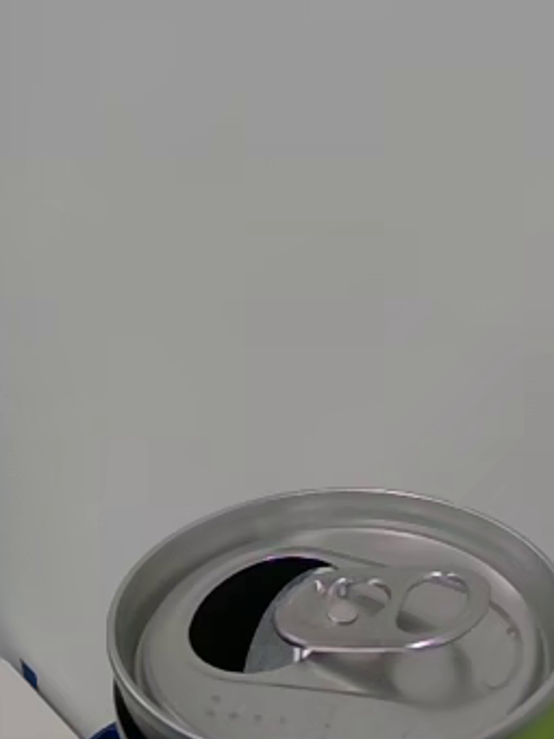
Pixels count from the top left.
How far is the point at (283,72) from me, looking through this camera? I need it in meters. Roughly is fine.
The point at (283,72) sits about 0.33 meters away.
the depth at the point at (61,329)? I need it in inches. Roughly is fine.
I'd say 20 inches.
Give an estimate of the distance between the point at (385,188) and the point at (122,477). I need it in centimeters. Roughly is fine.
My estimate is 26 centimeters.
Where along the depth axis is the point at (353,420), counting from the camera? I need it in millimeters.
It's 335 millimeters away.
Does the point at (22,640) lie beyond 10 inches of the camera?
Yep.
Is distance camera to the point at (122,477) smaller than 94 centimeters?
Yep.
